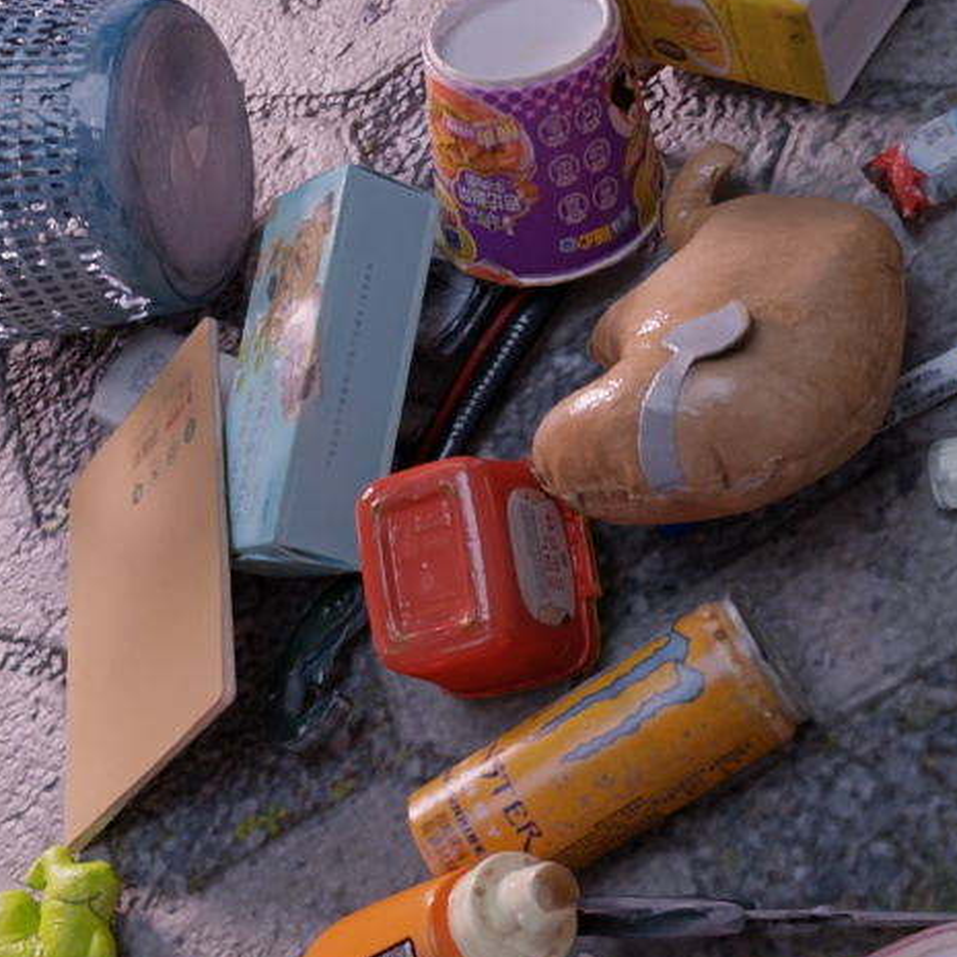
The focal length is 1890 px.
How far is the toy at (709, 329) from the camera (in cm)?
74.4
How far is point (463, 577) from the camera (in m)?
0.697
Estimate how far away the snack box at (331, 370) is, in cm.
82.5
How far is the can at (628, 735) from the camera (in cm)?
69.4
